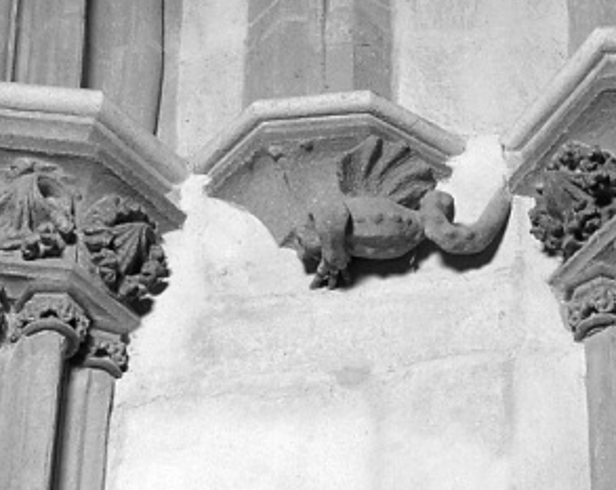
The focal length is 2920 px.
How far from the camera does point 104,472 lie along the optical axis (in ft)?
20.2

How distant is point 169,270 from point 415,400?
658mm

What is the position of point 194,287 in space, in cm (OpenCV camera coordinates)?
(-25, 9, 644)

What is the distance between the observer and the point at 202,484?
243 inches

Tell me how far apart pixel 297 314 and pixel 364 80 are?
0.57 meters

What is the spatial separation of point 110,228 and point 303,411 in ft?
1.93

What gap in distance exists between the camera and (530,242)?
634 cm

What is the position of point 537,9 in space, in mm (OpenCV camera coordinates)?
(530, -545, 6730)

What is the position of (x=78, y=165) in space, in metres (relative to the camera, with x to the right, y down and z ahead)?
(-0.50, -0.17, 6.39)

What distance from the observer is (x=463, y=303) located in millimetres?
6291

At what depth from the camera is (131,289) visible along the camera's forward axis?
6349mm

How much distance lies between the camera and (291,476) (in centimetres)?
614

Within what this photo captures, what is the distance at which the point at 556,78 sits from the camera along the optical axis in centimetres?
632

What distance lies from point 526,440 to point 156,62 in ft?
4.38

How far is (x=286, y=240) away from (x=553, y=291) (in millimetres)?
607

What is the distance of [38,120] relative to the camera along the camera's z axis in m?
6.38

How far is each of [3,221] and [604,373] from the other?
1333 mm

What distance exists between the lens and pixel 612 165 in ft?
20.3
